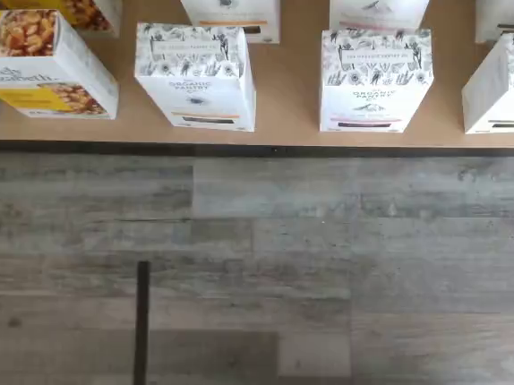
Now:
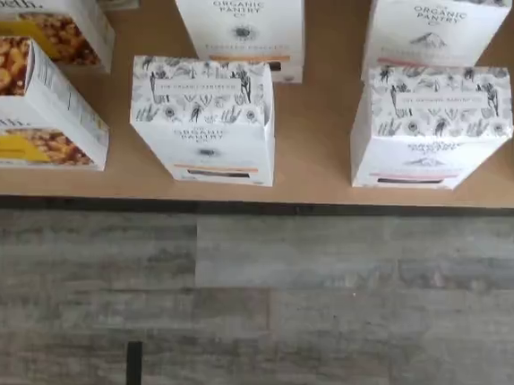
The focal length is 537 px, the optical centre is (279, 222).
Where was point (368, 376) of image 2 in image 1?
[333, 287]
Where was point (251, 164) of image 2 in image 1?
[233, 111]
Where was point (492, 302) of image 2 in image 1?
[437, 227]
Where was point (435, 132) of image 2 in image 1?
[372, 82]
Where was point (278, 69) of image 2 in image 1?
[258, 32]
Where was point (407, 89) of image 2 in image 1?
[351, 48]
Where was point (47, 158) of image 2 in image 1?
[69, 108]
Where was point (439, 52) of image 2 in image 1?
[386, 16]
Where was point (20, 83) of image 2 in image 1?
[49, 46]
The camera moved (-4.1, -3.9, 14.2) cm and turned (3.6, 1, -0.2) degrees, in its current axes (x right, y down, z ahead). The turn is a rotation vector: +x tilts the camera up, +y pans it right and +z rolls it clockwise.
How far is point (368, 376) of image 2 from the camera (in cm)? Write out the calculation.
Match in image 1: (333, 287)
Lens distortion: small
Corrected for the turn = (333, 287) rotated by (-3.6, -1, 0.2) degrees = (324, 322)
Disparity in y = 322 - 376 = -54 px
Pixels from centre = 322 - 222 = 100 px
Depth = (focal length * move down - pixels from centre * move ahead) / disparity = (537 * (-3.9) - 100 * 14.2) / (-54) = (-2094.3 - 1420) / (-54) = -3514.3 / (-54) = 65.1 cm
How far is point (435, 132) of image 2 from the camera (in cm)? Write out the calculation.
Match in image 1: (372, 82)
Lens distortion: small
Corrected for the turn = (372, 82) rotated by (-3.6, -1, 0.2) degrees = (362, 118)
Disparity in x = 362 - 435 = -73 px
Pixels from centre = 362 - 279 = 83 px
Depth = (focal length * move right - pixels from centre * move ahead) / disparity = (537 * (-4.1) - 83 * 14.2) / (-73) = (-2201.7 - 1178.6) / (-73) = -3380.3 / (-73) = 46.3 cm
